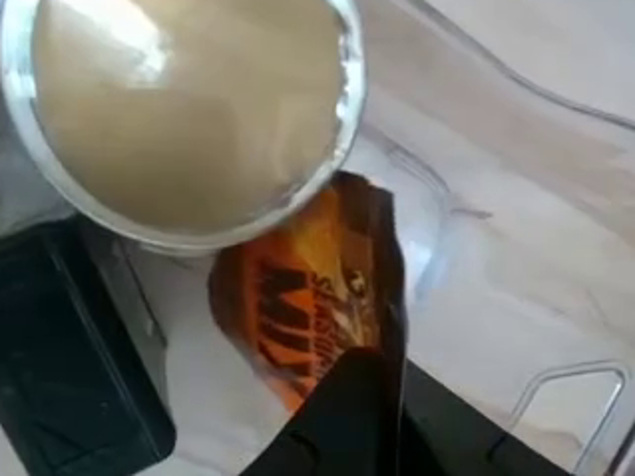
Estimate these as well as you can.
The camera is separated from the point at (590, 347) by 27 centimeters.
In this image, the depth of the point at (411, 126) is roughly 24 centimeters.
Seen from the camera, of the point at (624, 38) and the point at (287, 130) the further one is the point at (624, 38).
